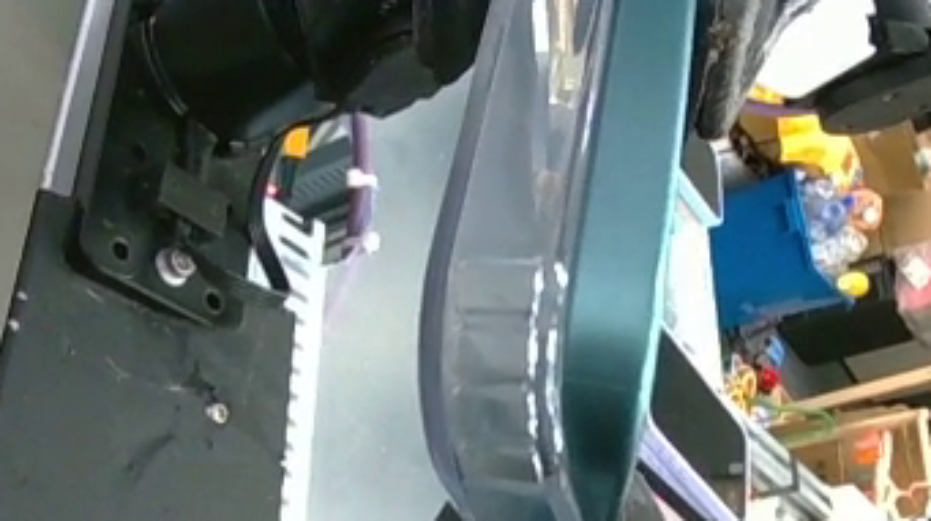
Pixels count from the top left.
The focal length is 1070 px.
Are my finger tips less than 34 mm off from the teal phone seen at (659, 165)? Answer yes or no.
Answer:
no
